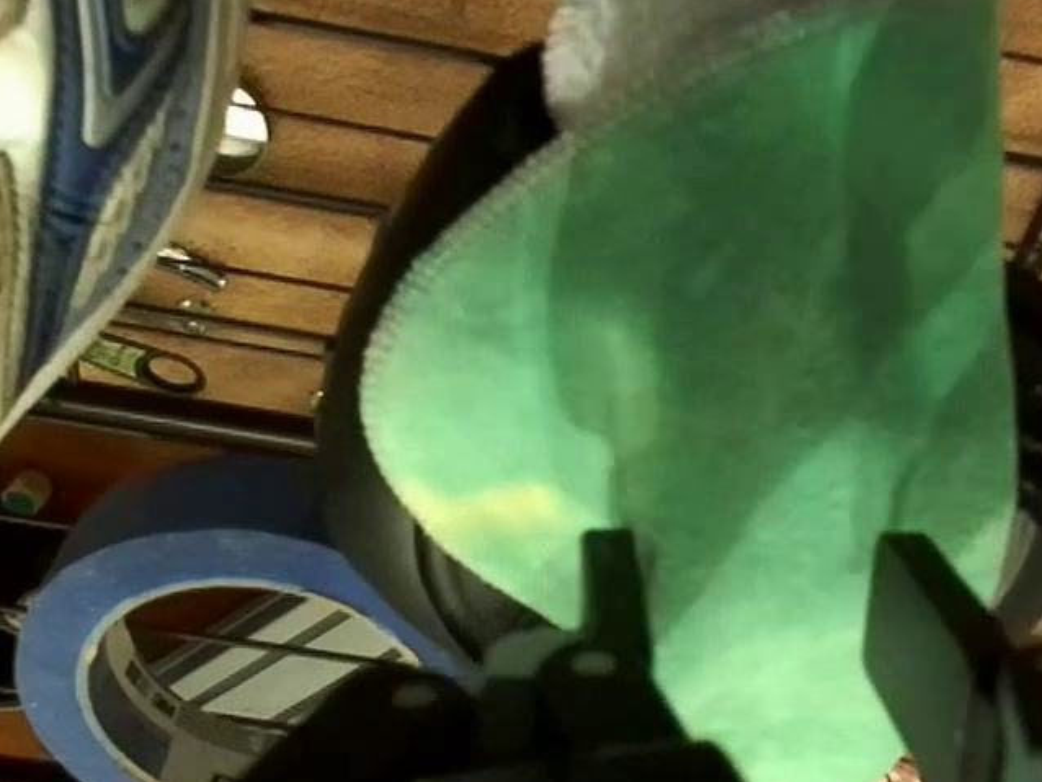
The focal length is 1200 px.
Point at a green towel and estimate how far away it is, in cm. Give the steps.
Position in the image: (693, 337)
Edges: (513, 176), (1013, 459)
Size in the image = sqrt((1013 - 513)^2 + (459 - 176)^2) = 575 px
Real size ≈ 8.5 cm
Distance from the camera = focal length * real size / size in the image = 1200 * 8.5 / 575 = 17.7 cm
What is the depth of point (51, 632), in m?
0.25
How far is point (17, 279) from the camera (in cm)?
17.8
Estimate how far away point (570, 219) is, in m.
0.16
